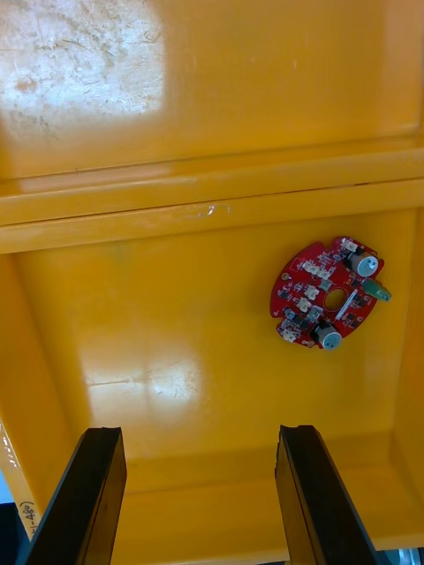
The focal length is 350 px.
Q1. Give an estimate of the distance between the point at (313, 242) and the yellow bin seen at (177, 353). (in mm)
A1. Approximately 140 millimeters.

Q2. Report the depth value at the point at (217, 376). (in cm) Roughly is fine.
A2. 30 centimeters or so.

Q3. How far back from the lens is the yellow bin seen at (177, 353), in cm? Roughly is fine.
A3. 29 centimeters, roughly.

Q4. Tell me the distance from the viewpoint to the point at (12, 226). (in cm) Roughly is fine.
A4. 18 centimeters or so.

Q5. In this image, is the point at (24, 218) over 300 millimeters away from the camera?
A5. nope

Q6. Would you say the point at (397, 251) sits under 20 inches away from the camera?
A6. yep

